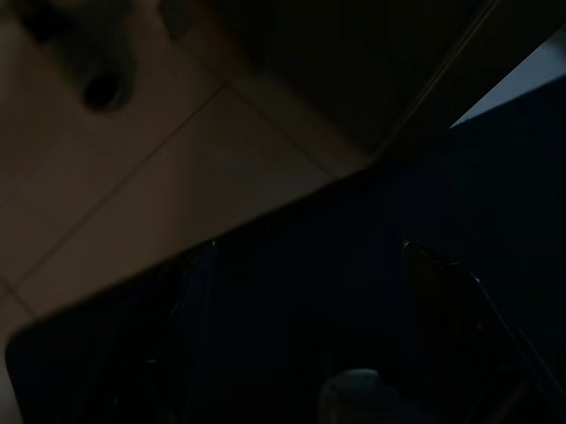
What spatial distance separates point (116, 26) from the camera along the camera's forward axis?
773mm

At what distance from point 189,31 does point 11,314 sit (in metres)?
0.657

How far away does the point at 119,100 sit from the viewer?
732 mm

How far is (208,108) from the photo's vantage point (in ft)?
2.415

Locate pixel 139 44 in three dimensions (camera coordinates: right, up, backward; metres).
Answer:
(-0.325, 0.372, -0.766)

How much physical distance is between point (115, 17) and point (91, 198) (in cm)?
42.2

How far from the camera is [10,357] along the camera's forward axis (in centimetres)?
59.4

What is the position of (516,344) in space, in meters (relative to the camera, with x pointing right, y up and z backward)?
(0.043, -0.024, -0.067)

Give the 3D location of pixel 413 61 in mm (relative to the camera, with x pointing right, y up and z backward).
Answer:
(140, 173, -400)

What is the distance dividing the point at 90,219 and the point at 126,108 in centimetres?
24.2

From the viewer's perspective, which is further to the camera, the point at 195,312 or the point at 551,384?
the point at 195,312

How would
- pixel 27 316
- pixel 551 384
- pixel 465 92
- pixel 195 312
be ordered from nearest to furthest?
pixel 551 384 → pixel 195 312 → pixel 465 92 → pixel 27 316

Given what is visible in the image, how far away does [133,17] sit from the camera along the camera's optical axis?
0.778 m

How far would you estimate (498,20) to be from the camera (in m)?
0.296

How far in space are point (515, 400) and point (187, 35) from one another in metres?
0.870

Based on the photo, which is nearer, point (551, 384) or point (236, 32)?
point (551, 384)

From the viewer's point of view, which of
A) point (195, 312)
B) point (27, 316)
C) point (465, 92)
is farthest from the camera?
point (27, 316)

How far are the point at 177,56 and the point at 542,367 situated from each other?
0.842 meters

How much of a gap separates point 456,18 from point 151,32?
0.677 metres

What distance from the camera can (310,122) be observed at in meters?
0.732

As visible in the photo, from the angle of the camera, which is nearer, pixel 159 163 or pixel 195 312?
pixel 195 312

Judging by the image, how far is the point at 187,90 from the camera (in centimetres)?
74.4

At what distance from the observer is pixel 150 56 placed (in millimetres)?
760
